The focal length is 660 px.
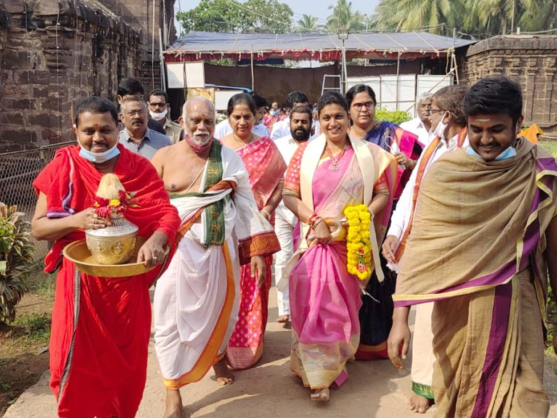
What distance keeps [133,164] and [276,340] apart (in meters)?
2.53

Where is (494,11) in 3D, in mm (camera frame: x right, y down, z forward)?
(14093, -12938, 42698)

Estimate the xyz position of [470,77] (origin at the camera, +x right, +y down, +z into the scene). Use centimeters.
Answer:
(644, -443, 2195)

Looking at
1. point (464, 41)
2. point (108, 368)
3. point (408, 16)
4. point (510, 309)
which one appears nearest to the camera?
point (510, 309)

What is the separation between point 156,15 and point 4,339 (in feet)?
61.0

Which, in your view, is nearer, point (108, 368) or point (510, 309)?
point (510, 309)

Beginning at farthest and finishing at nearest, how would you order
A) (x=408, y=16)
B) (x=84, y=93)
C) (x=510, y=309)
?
1. (x=408, y=16)
2. (x=84, y=93)
3. (x=510, y=309)

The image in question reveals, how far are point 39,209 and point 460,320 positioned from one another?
1.99 m

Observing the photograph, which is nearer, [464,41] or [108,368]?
[108,368]

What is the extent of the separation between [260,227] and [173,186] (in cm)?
64

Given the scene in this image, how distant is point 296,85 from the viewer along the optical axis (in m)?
25.7

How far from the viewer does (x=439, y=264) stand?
2556mm

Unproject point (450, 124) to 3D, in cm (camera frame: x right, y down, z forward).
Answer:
(107, -53, 406)

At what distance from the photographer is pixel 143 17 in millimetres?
22229

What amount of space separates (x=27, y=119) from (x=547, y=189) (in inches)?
415

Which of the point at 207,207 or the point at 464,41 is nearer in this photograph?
the point at 207,207

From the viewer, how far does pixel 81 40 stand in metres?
11.9

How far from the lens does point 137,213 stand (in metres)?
3.24

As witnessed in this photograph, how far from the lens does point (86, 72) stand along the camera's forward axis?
1219 cm

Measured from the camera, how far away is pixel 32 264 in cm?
583

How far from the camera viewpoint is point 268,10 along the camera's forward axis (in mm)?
59679

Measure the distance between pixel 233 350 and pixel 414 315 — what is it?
206cm

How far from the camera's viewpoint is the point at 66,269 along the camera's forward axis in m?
3.15
